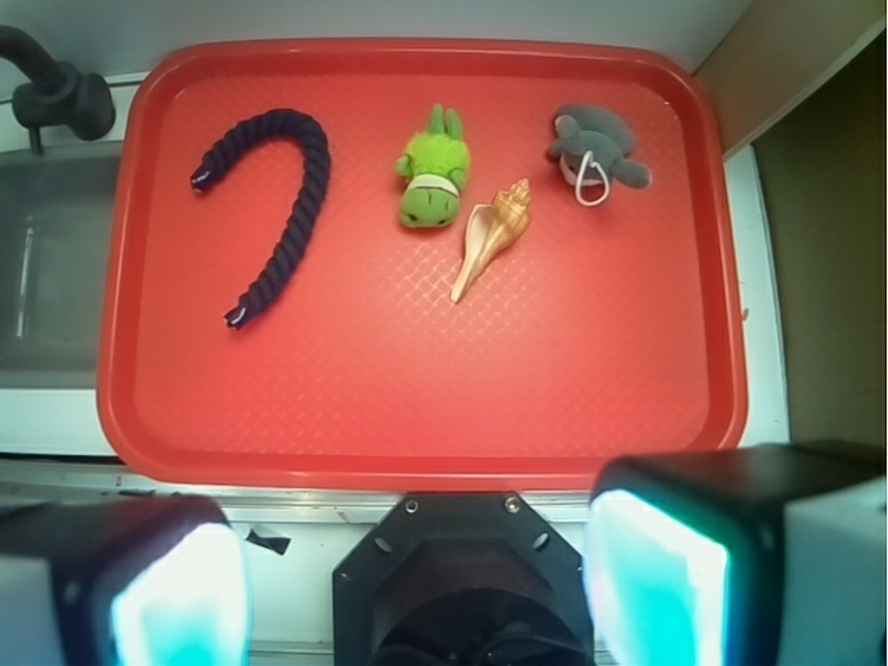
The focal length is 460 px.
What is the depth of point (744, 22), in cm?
28.4
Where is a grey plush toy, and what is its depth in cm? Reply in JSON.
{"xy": [597, 151], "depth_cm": 29.0}
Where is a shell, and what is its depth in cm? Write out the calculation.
Position in the image: (494, 240)
Endpoints: (467, 220), (500, 250)
Span in the image = sqrt((500 - 467)^2 + (250 - 220)^2) = 45 px
Physical span: about 2.9 cm
Depth = focal length * physical span / span in the image = 460 * 2.9 / 45 = 29.6 cm
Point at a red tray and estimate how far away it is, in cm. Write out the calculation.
Position in the image: (416, 396)
Endpoints: (108, 265), (733, 265)
Span in the image = 733 - 108 = 625 px
Physical span: about 42.2 cm
Depth = focal length * physical span / span in the image = 460 * 42.2 / 625 = 31.1 cm
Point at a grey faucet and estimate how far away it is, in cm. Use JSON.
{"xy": [57, 89], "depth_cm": 28.9}
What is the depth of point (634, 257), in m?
0.318
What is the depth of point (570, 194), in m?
0.324
